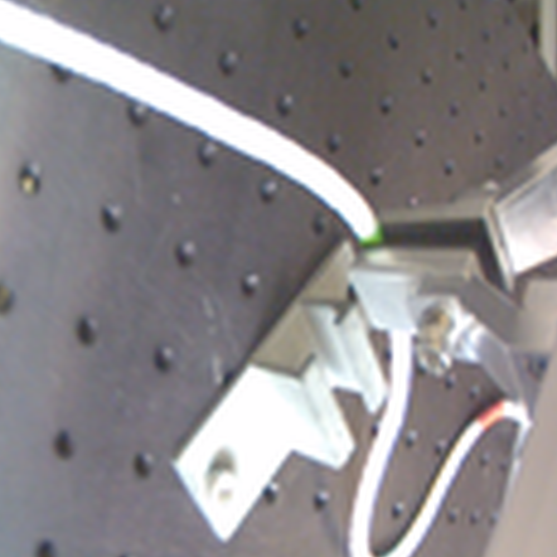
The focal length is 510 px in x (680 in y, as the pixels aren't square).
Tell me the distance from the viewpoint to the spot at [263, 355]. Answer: roughly 157 millimeters
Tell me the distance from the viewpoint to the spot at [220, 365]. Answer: roughly 151 millimeters
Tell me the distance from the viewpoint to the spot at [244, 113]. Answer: roughly 156 millimeters
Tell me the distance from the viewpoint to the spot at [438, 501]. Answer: roughly 222 millimeters
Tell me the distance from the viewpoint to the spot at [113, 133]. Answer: roughly 130 millimeters
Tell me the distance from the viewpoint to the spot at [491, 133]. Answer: roughly 250 millimeters
